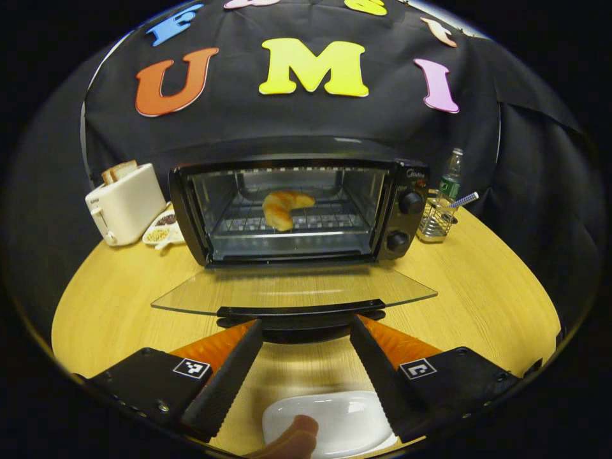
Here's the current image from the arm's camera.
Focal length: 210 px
### Determine whether the spot at [275, 295] is located at a distance greater than 20 cm from the camera. Answer yes or no.
Yes

### Tell me the distance between the spot at [214, 318] and the spot at [211, 254].
10.5 cm

### Is it the spot at [211, 254] or the spot at [214, 318] that's closer to the camera?
The spot at [214, 318]

### For this image, determine the depth of the spot at [285, 382].
15.5 cm

### Which is farther away in this picture, the spot at [424, 258] or the spot at [210, 323]?
The spot at [424, 258]

### Camera distance of the spot at [310, 333]?
14.6 cm

